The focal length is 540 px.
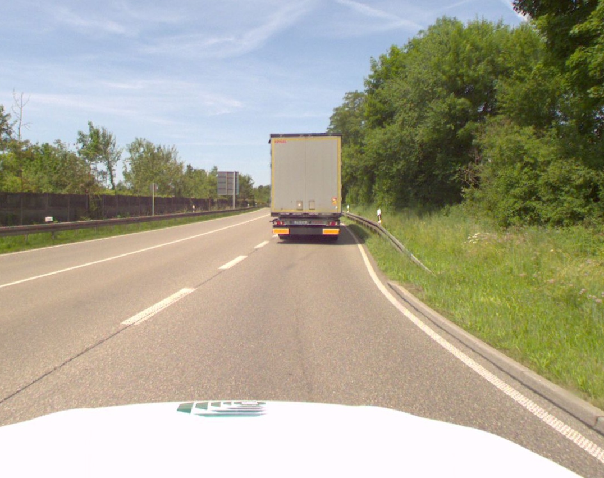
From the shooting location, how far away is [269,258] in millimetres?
15119

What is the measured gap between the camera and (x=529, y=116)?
25465 mm

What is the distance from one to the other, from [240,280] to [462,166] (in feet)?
72.2

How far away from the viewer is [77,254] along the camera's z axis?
53.1 ft

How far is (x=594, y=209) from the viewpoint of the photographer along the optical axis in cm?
1940

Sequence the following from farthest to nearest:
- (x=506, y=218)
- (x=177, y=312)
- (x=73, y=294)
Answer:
(x=506, y=218), (x=73, y=294), (x=177, y=312)

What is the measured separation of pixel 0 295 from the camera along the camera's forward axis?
342 inches

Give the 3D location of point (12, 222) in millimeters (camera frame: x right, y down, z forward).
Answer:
(-11193, -569, 19391)

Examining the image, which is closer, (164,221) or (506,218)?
(506,218)

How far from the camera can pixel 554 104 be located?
961 inches

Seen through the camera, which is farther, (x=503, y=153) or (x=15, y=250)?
(x=503, y=153)

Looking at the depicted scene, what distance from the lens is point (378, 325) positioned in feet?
23.5

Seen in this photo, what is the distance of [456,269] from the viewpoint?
11.2 m

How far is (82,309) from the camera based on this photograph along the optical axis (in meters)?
7.44

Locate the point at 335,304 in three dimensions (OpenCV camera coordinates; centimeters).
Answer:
(43, 97, 856)

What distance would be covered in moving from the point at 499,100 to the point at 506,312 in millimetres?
23101

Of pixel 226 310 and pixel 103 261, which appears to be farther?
pixel 103 261

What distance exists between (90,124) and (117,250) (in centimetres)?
3023

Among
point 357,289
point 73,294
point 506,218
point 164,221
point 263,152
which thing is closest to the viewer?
point 73,294

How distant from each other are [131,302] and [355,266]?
6.64 m

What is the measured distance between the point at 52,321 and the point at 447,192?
32.9m

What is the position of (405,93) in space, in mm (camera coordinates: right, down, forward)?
(5758, -8505, 32881)

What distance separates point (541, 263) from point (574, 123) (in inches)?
591
